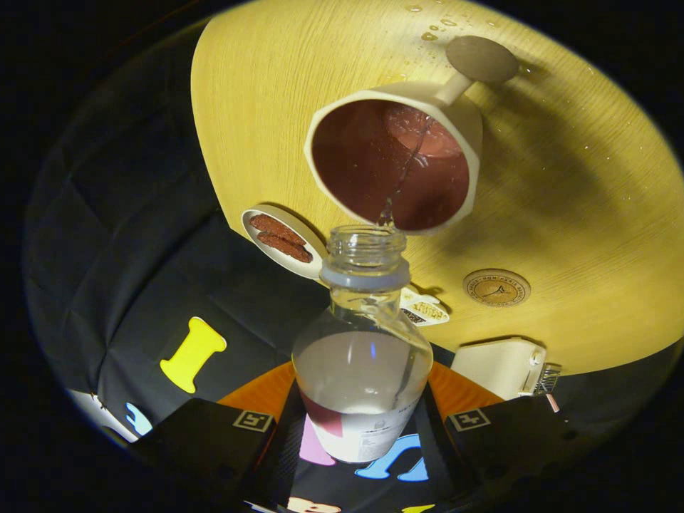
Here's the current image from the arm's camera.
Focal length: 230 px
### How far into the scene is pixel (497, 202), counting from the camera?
16.7 centimetres.

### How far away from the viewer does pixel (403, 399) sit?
7.8 centimetres.

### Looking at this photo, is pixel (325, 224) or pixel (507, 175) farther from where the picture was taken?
Pixel (325, 224).

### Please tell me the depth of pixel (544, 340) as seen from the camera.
29.0 centimetres.

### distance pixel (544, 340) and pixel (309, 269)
51.2 centimetres.

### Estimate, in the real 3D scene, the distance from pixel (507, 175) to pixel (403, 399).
18.9 centimetres.

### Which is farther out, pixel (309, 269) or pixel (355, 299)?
Pixel (309, 269).

